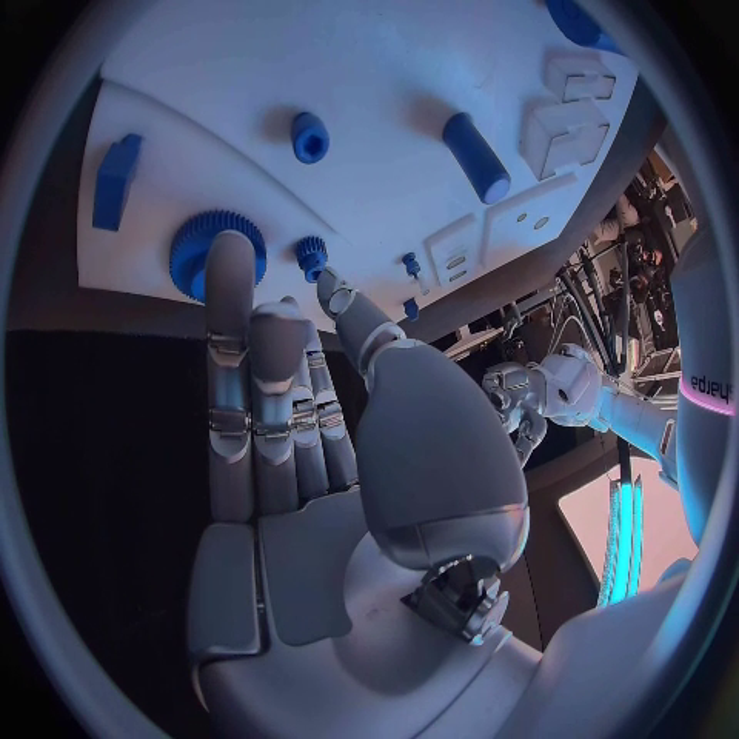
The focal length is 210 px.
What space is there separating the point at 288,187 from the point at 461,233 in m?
0.13

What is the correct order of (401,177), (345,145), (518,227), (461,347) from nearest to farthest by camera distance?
(345,145), (401,177), (518,227), (461,347)

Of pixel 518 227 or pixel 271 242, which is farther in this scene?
pixel 518 227

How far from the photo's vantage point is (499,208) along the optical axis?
119 millimetres

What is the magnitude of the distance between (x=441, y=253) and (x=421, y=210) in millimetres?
62

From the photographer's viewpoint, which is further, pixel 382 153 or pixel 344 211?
pixel 344 211

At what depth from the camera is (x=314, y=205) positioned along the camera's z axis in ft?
0.28

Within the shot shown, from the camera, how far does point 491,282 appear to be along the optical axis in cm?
29.4

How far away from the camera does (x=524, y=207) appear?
117 millimetres

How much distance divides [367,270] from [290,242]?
68mm

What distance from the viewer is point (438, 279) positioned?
208mm

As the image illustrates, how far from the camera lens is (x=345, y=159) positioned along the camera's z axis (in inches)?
2.67

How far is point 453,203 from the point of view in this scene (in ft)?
0.36

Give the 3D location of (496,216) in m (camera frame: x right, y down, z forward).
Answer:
(0.106, -0.098, 0.127)

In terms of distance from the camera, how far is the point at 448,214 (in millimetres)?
118

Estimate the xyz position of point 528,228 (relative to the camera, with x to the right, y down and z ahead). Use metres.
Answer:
(0.166, -0.113, 0.148)

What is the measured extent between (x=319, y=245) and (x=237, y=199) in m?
0.05
